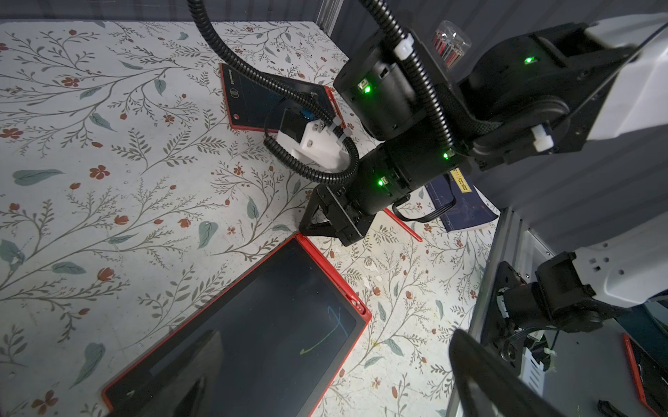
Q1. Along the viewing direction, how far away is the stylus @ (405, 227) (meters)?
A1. I'd estimate 0.415 m.

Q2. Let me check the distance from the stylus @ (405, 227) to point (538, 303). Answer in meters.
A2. My estimate is 0.223 m.

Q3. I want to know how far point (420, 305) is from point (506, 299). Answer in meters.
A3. They're about 0.181 m apart.

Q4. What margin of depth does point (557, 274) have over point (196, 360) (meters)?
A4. Around 0.264 m, I think.

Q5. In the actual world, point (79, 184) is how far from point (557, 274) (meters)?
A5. About 0.607 m.

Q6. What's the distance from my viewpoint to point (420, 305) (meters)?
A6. The camera is 0.350 m from point (420, 305).

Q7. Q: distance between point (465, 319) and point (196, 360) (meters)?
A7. Somewhere around 0.411 m.

